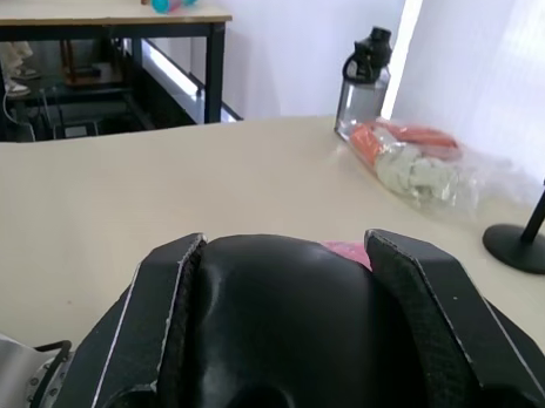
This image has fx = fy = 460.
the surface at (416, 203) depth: 725 millimetres
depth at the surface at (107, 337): 62 millimetres
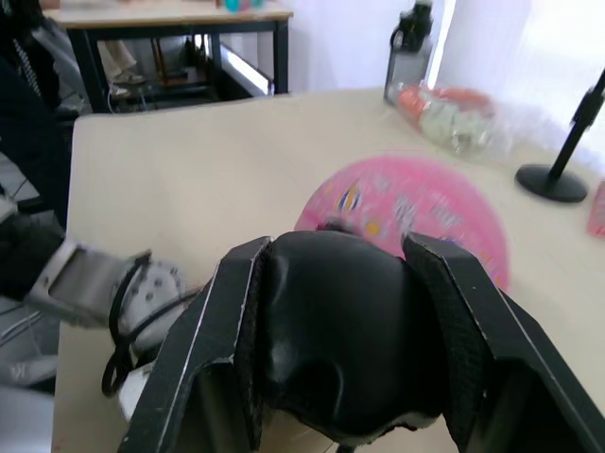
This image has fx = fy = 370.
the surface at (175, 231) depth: 475 millimetres
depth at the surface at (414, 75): 798 millimetres
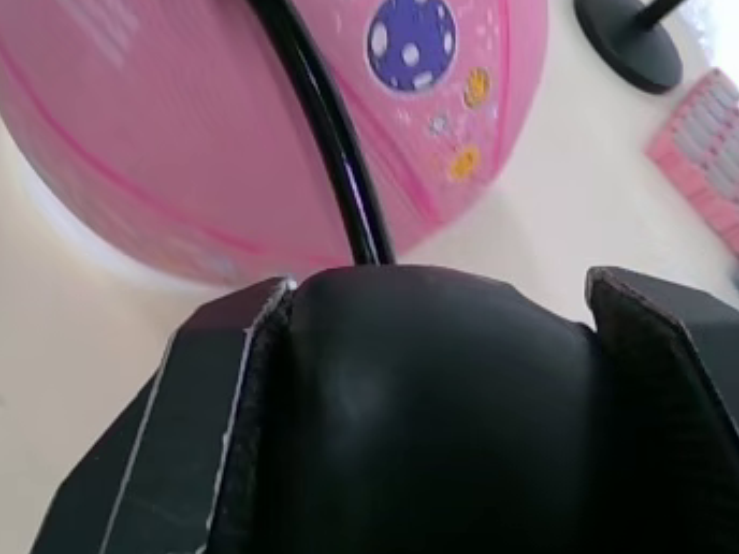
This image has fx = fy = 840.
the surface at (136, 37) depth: 198 millimetres
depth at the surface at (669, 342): 75 millimetres
